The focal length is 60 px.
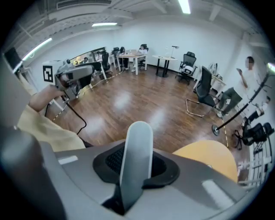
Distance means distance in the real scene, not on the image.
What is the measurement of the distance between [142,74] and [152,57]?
137.5 centimetres

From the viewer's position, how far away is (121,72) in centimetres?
279.6

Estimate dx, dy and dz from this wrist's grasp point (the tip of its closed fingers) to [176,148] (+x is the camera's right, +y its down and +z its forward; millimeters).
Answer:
(631, 598, 758)

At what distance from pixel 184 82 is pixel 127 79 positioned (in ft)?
7.11

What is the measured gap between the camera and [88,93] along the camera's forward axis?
1.94m

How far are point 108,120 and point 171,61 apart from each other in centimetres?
340.3

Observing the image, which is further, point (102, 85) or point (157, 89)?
point (102, 85)

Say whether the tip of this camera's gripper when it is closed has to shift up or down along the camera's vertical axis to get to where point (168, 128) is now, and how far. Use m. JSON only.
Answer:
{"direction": "down", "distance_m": 0.324}

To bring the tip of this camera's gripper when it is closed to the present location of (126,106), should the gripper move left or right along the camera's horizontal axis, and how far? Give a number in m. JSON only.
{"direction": "left", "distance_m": 0.252}

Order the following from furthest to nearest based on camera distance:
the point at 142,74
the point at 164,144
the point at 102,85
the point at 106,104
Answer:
the point at 142,74 > the point at 102,85 > the point at 106,104 > the point at 164,144

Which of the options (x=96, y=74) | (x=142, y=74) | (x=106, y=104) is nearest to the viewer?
(x=106, y=104)

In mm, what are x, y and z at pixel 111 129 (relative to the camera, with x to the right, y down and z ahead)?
(-487, 404, 1134)

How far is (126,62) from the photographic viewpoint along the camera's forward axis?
2806 millimetres

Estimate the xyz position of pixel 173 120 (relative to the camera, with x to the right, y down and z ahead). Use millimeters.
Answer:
(714, 241, 1184)

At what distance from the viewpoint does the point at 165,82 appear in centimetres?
204.8

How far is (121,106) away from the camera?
1476 millimetres

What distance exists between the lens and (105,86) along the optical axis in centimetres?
210.7

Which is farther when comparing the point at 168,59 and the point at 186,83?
the point at 186,83

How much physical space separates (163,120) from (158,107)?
1.039ft

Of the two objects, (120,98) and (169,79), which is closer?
(120,98)

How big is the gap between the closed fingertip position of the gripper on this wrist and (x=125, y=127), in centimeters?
111.1

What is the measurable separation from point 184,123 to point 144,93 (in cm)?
119.2

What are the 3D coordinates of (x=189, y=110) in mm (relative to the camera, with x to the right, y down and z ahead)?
(1214, 53, 1301)

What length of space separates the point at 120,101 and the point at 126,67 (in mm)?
2412

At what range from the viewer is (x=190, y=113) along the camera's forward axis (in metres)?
1.22

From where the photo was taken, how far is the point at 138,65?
291.0 centimetres

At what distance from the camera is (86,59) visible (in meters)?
1.86
